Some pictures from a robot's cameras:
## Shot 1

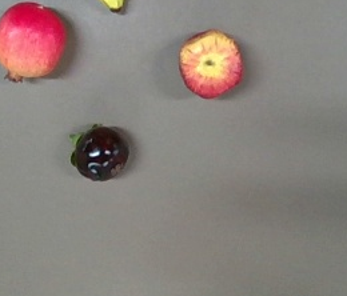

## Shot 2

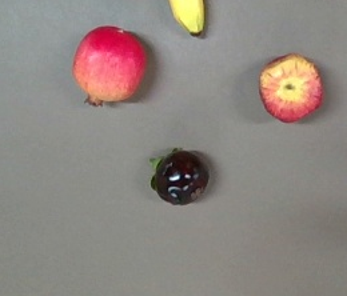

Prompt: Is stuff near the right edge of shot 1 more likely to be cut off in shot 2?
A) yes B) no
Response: A) yes

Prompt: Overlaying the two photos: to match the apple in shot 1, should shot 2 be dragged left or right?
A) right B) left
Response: B) left

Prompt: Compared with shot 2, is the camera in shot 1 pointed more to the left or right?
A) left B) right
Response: B) right

